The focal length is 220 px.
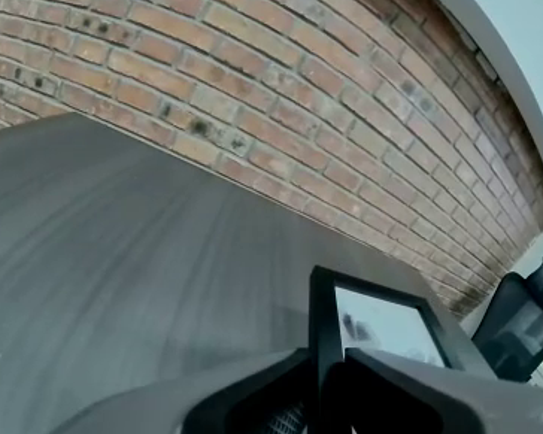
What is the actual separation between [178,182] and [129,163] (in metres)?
0.109

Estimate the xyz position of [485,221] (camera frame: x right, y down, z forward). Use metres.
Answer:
(0.844, -0.003, 0.643)

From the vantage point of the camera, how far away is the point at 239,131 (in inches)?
21.67

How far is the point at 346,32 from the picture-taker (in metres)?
0.439

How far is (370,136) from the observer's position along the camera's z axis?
1.782 feet

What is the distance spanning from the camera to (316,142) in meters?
0.556

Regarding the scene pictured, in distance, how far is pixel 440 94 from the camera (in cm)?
47.6

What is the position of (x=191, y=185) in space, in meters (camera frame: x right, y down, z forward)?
(-0.169, -0.067, 0.489)

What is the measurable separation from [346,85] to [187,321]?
570mm

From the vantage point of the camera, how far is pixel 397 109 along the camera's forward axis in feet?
1.664

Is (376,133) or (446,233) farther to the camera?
(446,233)

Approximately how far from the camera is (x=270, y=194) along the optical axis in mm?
619

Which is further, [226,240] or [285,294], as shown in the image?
[226,240]

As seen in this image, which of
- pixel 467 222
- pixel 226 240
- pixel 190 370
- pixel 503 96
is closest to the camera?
pixel 190 370

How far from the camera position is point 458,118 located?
49.7 cm

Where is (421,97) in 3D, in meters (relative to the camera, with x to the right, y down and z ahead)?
(0.381, -0.339, 0.487)

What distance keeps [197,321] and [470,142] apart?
0.837 meters

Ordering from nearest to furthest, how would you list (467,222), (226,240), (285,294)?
(285,294), (226,240), (467,222)

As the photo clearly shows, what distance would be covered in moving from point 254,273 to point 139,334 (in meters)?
0.182

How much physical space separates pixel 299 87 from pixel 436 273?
2.843 ft

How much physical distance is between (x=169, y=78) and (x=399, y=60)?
0.552 m

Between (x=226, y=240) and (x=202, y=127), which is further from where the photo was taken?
(x=202, y=127)

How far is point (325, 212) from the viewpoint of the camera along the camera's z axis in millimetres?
641
